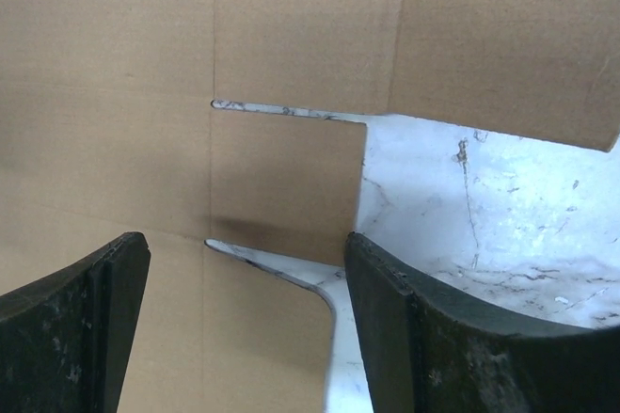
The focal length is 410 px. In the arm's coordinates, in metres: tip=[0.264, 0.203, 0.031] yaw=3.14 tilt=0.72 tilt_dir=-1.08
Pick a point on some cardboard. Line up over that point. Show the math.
Cardboard: at (495, 46)
Going straight down, the gripper lands at: (261, 226)
Offset right in the image ≈ 0.076 m
Offset up in the image ≈ 0.066 m
Image right, in the arm's axes = (cos(yaw), sin(yaw)) = (cos(3.14), sin(3.14)) = (-1.000, 0.002)
Image up, in the arm's axes = (-sin(yaw), cos(yaw)) = (-0.002, -1.000)
Move = offset right · image right + offset up · image up = 0.076 · (-1.000, 0.002) + 0.066 · (-0.002, -1.000) = (-0.076, -0.066) m
New position = tip + move = (0.264, 0.203) + (-0.076, -0.066) = (0.188, 0.137) m
Length of the move = √((-0.076)² + (-0.066)²) = 0.101 m
Lined up before moving (within 0.02 m)? 0.101 ≥ 0.02, so no
